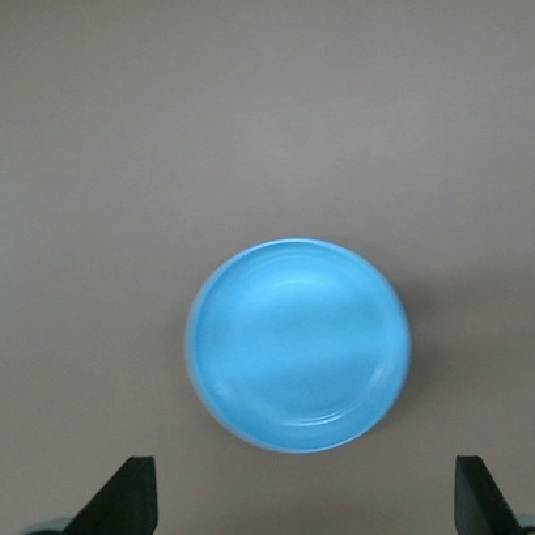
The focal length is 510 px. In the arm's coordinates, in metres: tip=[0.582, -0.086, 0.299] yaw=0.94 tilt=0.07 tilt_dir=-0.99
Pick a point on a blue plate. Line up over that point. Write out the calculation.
Blue plate: at (298, 338)
Going straight down, the gripper lands at: (336, 292)
Offset right in the picture ≈ -0.036 m
Offset up in the picture ≈ -0.042 m
Picture right, in the arm's axes = (cos(yaw), sin(yaw)) = (cos(0.94), sin(0.94)) = (0.590, 0.808)
Picture up, in the arm's axes = (-sin(yaw), cos(yaw)) = (-0.808, 0.590)
Move = offset right × picture right + offset up × picture up = -0.036 × (0.590, 0.808) + (-0.042) × (-0.808, 0.590) = (0.013, -0.054) m
Target = tip + move = (0.582, -0.086) + (0.013, -0.054) = (0.595, -0.140) m
Length of the move = √(0.013² + (-0.054)²) = 0.056 m
Lined up before the move (within 0.02 m)? 0.056 ≥ 0.02, so no
